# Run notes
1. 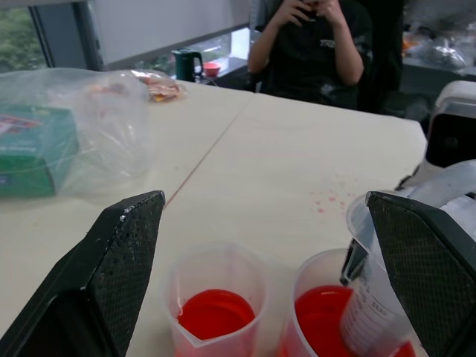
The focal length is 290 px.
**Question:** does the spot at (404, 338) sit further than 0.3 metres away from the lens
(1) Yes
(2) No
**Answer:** 2

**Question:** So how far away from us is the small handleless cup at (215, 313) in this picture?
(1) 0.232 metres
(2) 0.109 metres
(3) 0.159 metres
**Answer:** 1

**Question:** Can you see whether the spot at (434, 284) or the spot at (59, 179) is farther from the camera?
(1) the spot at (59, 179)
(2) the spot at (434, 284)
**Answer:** 1

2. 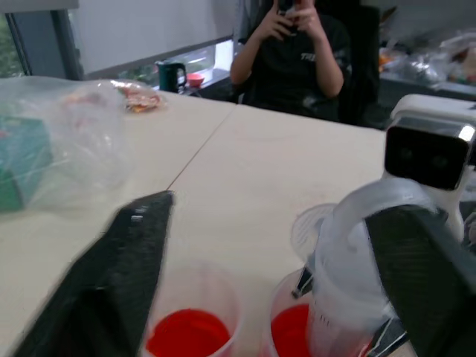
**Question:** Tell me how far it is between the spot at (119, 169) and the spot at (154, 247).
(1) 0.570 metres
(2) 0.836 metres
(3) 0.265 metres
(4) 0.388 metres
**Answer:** 4

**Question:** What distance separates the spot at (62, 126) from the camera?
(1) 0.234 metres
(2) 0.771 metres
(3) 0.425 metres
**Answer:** 3

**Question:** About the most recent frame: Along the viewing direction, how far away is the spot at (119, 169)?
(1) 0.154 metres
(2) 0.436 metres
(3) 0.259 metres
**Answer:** 2

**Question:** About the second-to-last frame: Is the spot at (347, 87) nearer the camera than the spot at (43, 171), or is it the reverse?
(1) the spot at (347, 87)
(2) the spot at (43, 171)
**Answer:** 2

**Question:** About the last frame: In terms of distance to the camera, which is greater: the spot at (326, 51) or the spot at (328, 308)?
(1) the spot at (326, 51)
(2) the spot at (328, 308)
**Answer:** 1

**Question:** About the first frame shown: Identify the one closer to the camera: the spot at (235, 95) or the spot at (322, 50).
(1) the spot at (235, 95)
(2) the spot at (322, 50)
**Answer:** 1

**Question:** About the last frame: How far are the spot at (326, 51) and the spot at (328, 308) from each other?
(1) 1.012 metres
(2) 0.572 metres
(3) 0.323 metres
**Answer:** 1

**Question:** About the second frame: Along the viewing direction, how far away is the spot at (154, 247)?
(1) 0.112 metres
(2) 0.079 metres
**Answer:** 2

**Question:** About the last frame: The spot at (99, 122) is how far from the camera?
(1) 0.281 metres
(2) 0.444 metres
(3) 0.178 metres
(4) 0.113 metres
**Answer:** 2

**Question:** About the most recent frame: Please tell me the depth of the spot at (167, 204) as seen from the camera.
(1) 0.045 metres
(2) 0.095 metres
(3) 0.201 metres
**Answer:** 2

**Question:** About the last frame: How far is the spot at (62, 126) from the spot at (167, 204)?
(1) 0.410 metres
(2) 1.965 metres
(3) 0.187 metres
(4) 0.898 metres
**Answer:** 1

